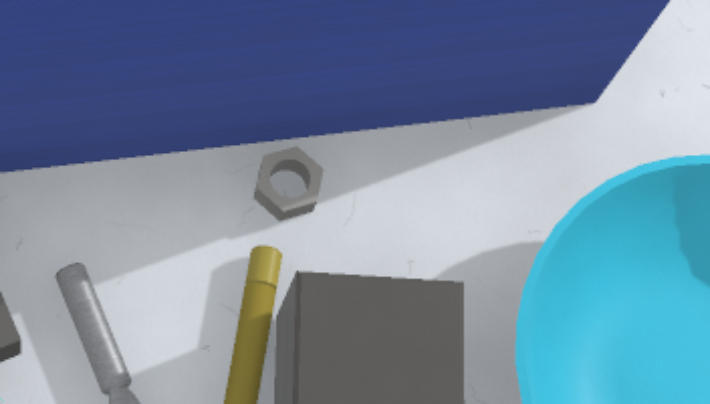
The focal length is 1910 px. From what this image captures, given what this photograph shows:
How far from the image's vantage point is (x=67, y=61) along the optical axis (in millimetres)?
518

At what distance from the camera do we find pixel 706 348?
0.606 m

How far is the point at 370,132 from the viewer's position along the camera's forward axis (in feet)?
2.021

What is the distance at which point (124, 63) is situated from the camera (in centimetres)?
52.7

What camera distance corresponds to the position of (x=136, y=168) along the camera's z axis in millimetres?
599
